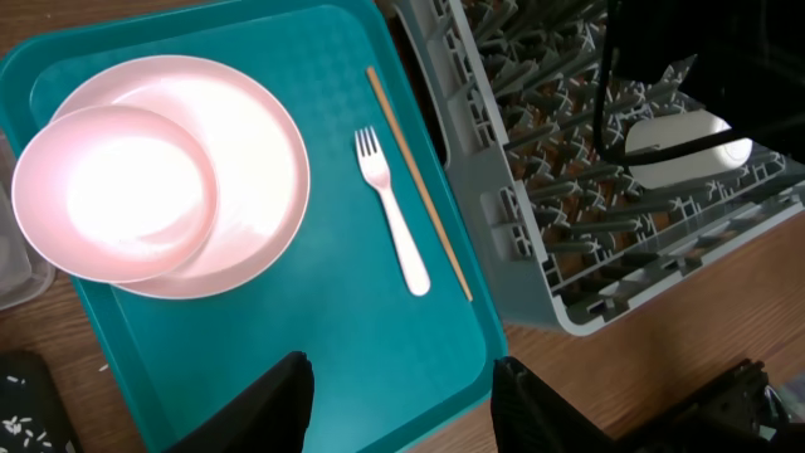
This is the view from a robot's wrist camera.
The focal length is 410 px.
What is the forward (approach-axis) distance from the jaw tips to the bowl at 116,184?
8.5 inches
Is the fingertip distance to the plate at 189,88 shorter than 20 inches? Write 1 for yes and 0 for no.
1
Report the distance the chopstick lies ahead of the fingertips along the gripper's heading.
13.1 inches
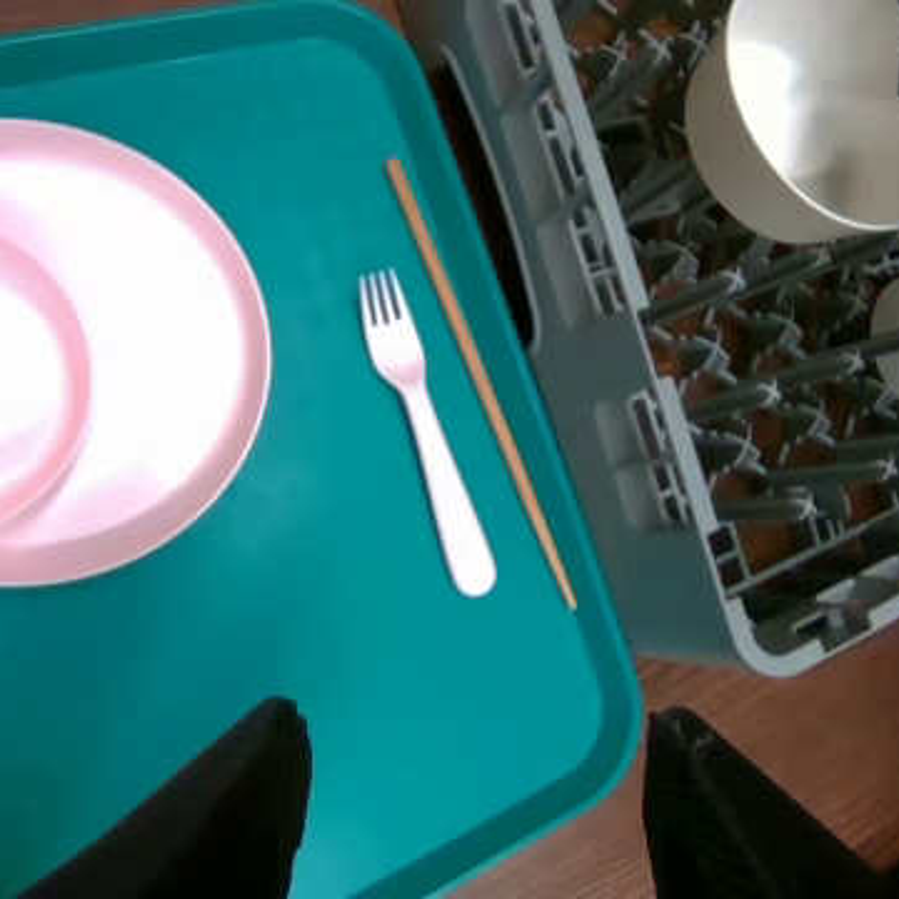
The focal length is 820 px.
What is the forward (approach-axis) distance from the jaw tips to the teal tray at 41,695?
7.1 inches
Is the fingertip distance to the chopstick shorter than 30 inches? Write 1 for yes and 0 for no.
1
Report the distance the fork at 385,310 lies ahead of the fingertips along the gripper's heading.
12.0 inches
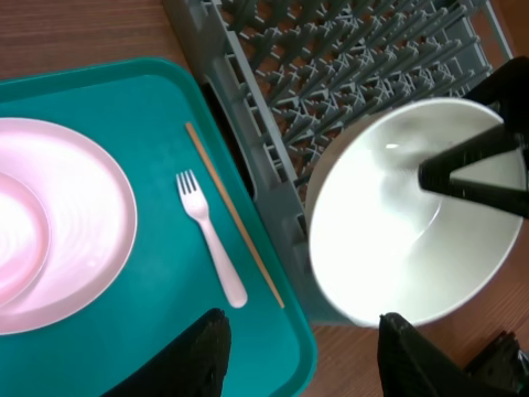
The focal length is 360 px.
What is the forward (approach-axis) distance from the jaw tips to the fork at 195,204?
11.0 inches
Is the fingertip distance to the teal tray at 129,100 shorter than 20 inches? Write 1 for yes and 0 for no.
1
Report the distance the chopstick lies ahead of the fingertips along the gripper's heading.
13.1 inches
